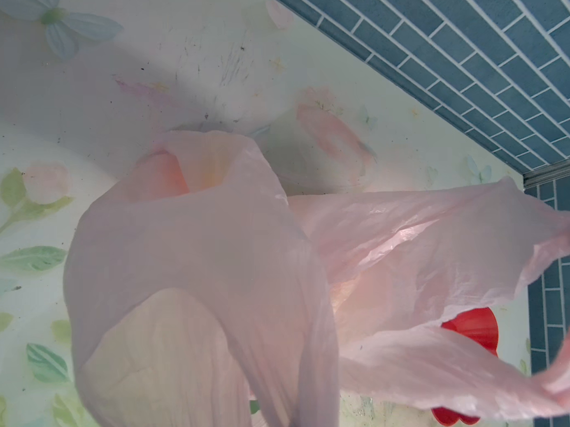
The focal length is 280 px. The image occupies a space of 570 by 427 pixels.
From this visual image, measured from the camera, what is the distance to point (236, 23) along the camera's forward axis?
495 millimetres

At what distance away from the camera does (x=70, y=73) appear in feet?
1.246

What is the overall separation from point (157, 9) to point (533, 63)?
26.78 inches

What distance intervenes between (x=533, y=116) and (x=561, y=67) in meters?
0.134

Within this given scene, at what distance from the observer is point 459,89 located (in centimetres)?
63.1

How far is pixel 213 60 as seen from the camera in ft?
1.514

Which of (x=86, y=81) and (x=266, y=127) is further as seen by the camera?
(x=266, y=127)

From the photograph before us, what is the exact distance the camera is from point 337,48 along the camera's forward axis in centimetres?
57.7

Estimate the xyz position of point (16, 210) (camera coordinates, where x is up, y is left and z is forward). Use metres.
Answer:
(0.001, 0.282, 0.323)

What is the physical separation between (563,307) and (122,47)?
107.4cm

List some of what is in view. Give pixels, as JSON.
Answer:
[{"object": "bag", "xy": [203, 254]}]

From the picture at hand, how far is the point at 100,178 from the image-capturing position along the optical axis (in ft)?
1.183

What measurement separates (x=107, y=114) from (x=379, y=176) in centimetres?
44.2

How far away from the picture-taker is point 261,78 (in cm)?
48.8

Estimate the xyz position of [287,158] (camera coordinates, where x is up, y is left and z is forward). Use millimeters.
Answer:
(81, -5, 470)

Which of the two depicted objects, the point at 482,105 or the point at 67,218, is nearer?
the point at 67,218

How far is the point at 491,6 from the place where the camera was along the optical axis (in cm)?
48.1

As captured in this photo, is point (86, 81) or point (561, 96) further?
point (561, 96)
